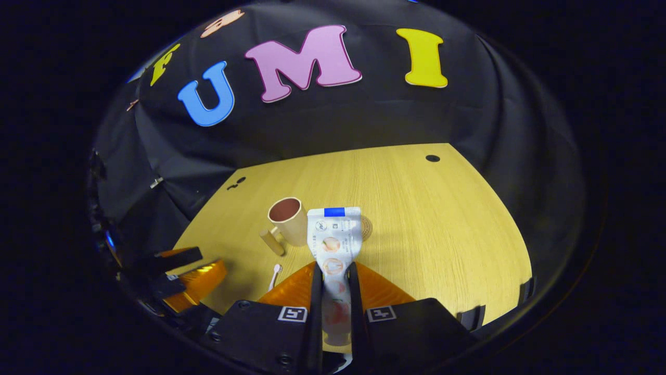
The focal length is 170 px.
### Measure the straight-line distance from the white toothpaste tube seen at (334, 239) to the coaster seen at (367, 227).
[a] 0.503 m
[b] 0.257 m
[b]

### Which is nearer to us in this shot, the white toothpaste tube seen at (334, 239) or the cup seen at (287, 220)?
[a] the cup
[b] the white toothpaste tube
[b]

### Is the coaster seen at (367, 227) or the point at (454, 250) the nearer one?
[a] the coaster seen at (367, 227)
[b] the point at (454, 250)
[b]

